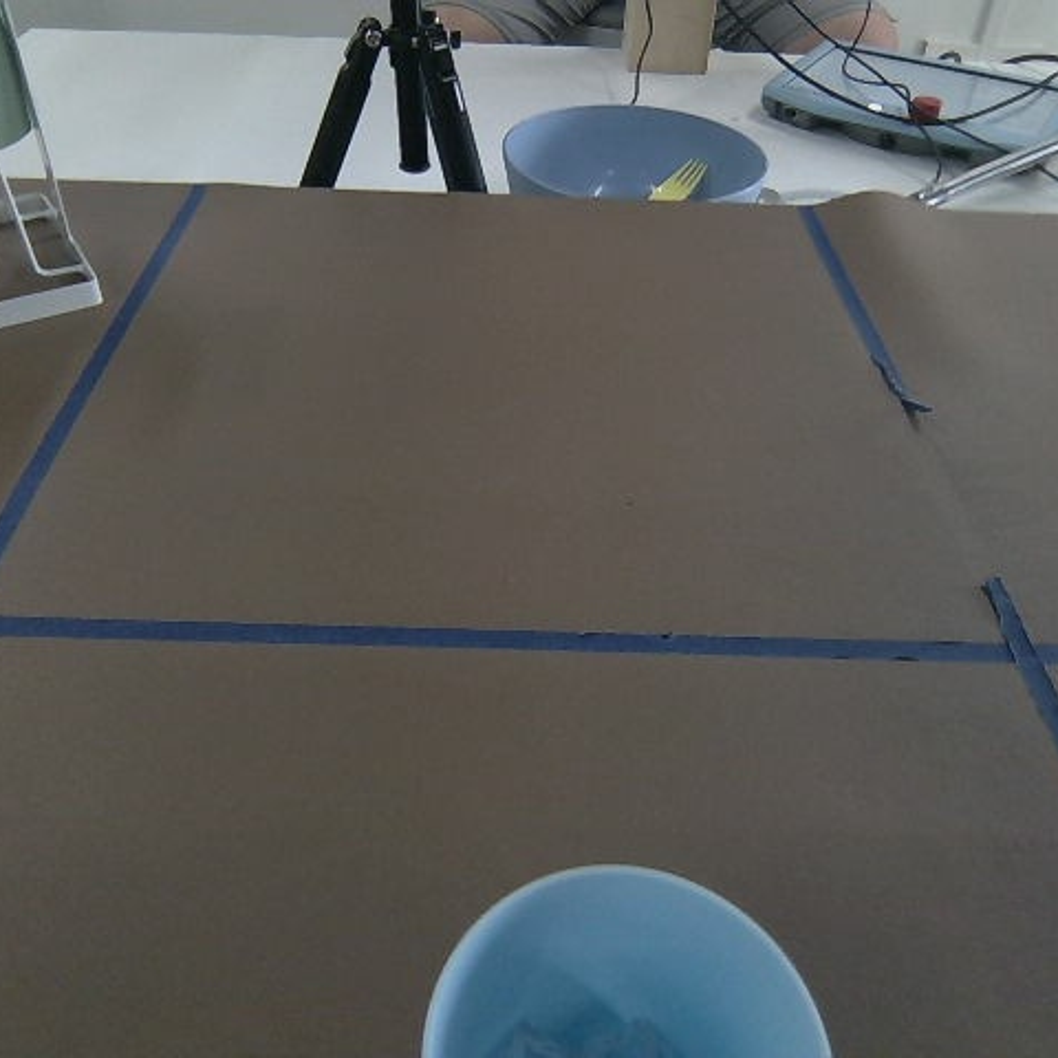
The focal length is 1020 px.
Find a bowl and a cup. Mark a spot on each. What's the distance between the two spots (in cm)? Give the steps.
Bowl: pixel (580, 153), depth ≈ 81.9 cm
Cup: pixel (1, 93), depth ≈ 51.7 cm
Difference across the image ≈ 32.3 cm
Depth difference = 81.9 - 51.7 = 30.2 cm
Straight-line distance = sqrt(difference across the image^2 + depth difference^2) = sqrt(32.3^2 + 30.2^2) = 44.2 cm
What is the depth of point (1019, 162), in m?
0.93
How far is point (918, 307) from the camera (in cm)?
58.2
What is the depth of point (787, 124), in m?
1.07
